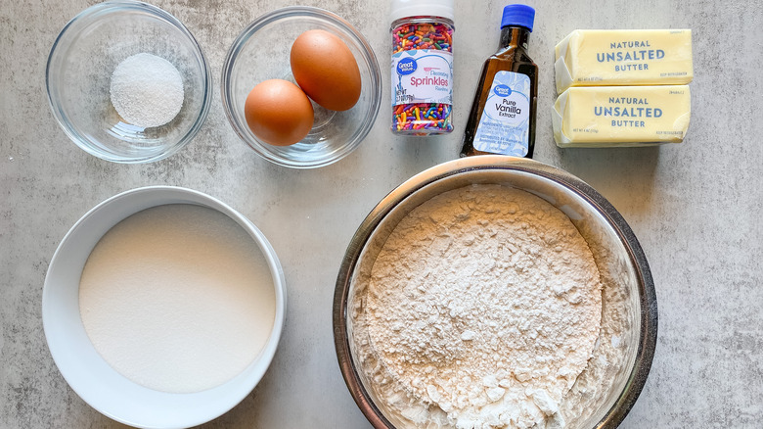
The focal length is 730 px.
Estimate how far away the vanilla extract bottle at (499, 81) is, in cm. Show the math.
Edge pixels: (525, 4), (495, 154)
Physical span ~ 10.7 cm
Span in pixels = sqrt((525 - 495)**2 + (154 - 4)**2) = 153 px
Distance = focal length * physical span / span in pixels = 730 * 10.7 / 153 = 51.1 cm
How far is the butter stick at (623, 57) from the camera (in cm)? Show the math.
Edge pixels: (554, 63), (692, 53)
Physical span ~ 9.6 cm
Span in pixels = sqrt((692 - 554)**2 + (63 - 53)**2) = 138 px
Distance = focal length * physical span / span in pixels = 730 * 9.6 / 138 = 50.8 cm
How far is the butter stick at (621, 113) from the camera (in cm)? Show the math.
Edge pixels: (551, 117), (690, 115)
Physical span ~ 9.6 cm
Span in pixels = sqrt((690 - 551)**2 + (117 - 115)**2) = 139 px
Distance = focal length * physical span / span in pixels = 730 * 9.6 / 139 = 50.4 cm
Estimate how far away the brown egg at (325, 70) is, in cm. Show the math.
Edge pixels: (325, 30), (325, 108)
Physical span ~ 5.2 cm
Span in pixels = 108 - 30 = 78 px
Distance = focal length * physical span / span in pixels = 730 * 5.2 / 78 = 48.7 cm
